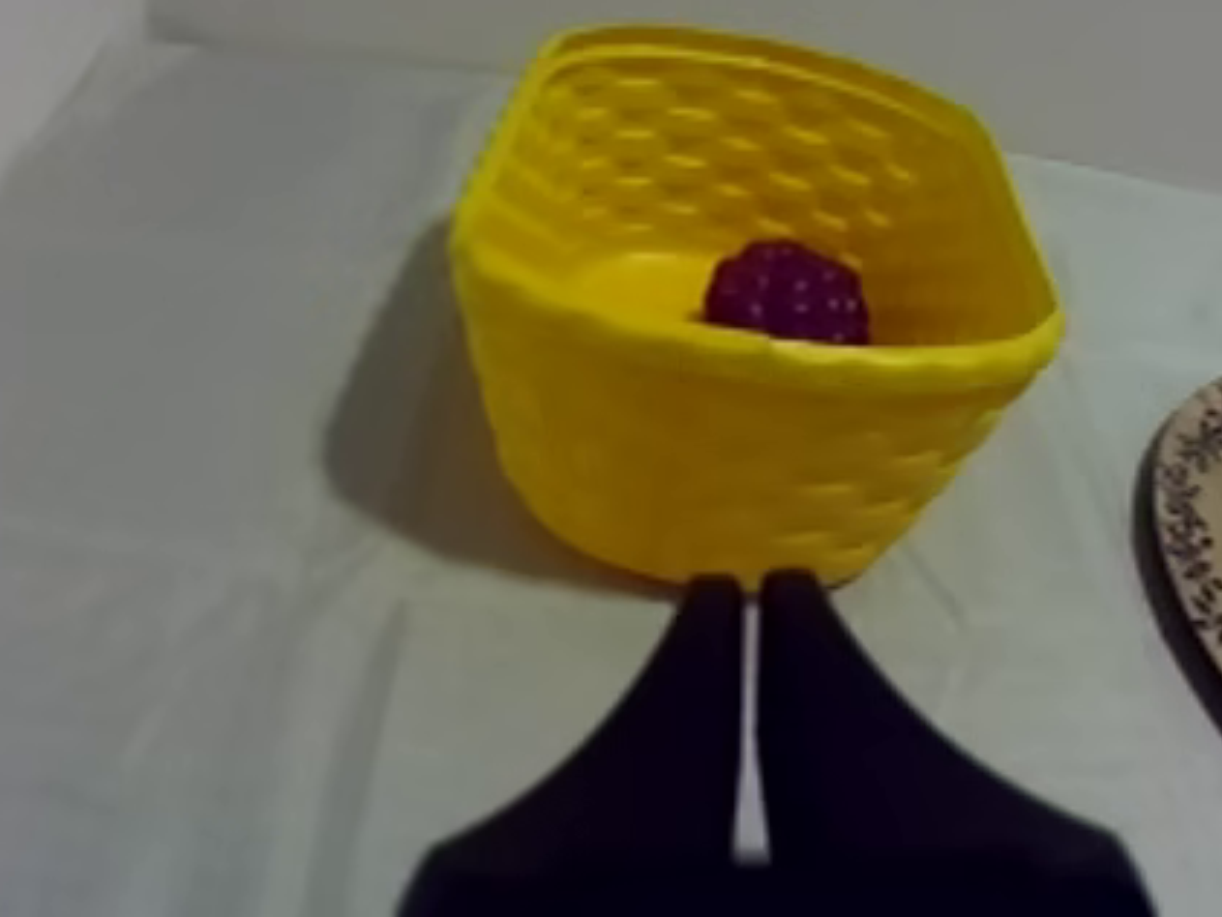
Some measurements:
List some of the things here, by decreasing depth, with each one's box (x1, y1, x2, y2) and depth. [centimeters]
1. dark red toy fruit: [702, 241, 871, 345], 43.6 cm
2. yellow basket: [450, 26, 1062, 580], 32.0 cm

